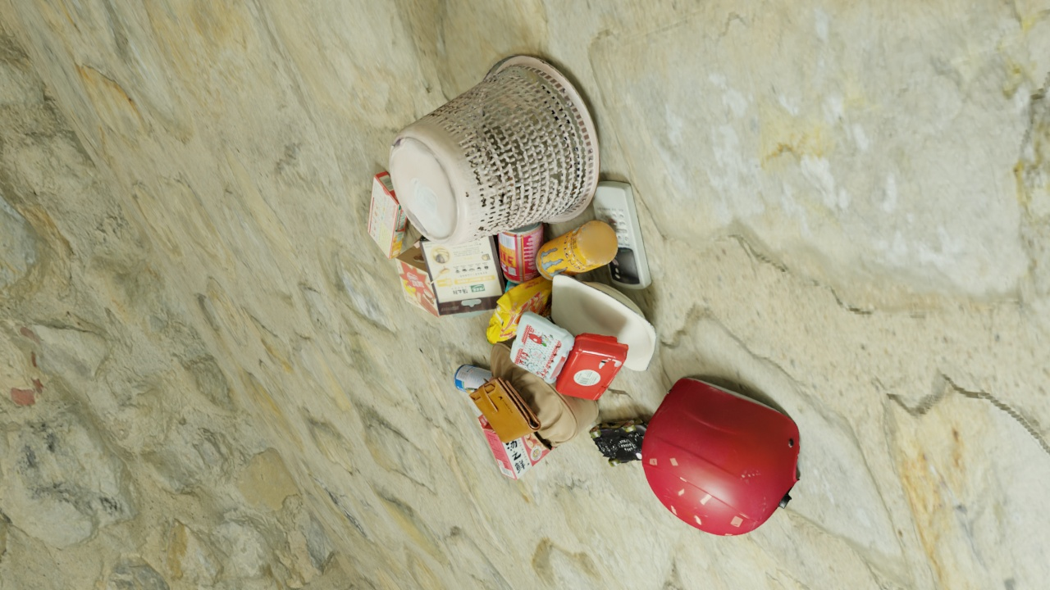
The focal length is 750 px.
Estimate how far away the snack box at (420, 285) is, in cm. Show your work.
Endpoints: (414, 246), (436, 316)
Physical span ≈ 12.7 cm
Span in the image = sqrt((436 - 414)^2 + (316 - 246)^2) = 73 px
Distance = focal length * physical span / span in the image = 750 * 12.7 / 73 = 130.5 cm
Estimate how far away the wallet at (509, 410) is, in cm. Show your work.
Endpoints: (490, 379), (528, 434)
Physical span ≈ 11.0 cm
Span in the image = sqrt((528 - 490)^2 + (434 - 379)^2) = 67 px
Distance = focal length * physical span / span in the image = 750 * 11.0 / 67 = 123.1 cm
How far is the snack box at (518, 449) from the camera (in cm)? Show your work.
Endpoints: (480, 415), (532, 467)
Physical span ≈ 13.0 cm
Span in the image = sqrt((532 - 480)^2 + (467 - 415)^2) = 74 px
Distance = focal length * physical span / span in the image = 750 * 13.0 / 74 = 131.8 cm
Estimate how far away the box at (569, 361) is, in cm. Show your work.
Endpoints: (513, 343), (617, 374)
Physical span ≈ 15.7 cm
Span in the image = sqrt((617 - 513)^2 + (374 - 343)^2) = 109 px
Distance = focal length * physical span / span in the image = 750 * 15.7 / 109 = 108.0 cm
